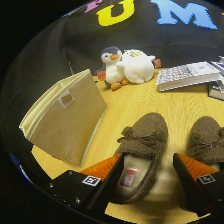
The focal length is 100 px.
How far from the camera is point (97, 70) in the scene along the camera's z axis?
17.36 inches

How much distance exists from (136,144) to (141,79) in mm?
364

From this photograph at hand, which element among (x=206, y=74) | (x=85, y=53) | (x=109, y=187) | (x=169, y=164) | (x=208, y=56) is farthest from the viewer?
(x=85, y=53)

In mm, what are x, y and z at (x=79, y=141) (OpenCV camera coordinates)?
(-94, 85, 256)

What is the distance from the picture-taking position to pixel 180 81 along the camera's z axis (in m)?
0.27

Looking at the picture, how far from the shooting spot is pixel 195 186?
1.60 inches

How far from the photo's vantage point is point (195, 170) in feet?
0.20

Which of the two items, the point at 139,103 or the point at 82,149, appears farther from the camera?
the point at 139,103

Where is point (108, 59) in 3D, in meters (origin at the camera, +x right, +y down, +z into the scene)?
(-0.038, -0.258, 0.396)

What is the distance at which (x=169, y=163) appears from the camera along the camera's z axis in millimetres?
163

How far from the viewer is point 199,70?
0.23 m

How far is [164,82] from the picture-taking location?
30.3 centimetres

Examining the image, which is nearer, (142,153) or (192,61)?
(142,153)

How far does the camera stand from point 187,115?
220 mm

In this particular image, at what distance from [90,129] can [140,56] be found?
0.39m

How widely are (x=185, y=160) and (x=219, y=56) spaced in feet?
2.07

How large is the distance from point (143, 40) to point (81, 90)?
0.50 metres
